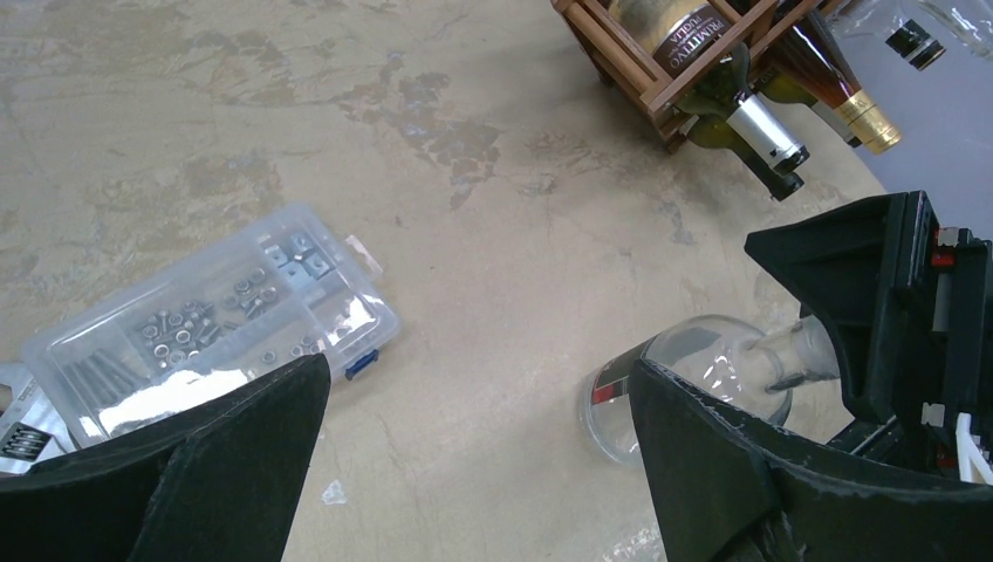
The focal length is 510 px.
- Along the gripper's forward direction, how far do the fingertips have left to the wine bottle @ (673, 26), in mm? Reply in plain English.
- The along-axis distance from the fingertips to the wine bottle @ (673, 26) works out to 344 mm.
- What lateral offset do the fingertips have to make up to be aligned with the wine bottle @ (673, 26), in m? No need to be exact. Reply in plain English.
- The lateral offset of the wine bottle @ (673, 26) from the gripper fingertips is 0.15 m to the right.
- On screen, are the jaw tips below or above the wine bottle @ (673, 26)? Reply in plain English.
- The jaw tips appear below the wine bottle @ (673, 26) in the picture.
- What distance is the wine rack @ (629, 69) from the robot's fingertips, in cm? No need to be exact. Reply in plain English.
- Measured from the fingertips, the wine rack @ (629, 69) is 33 cm away.
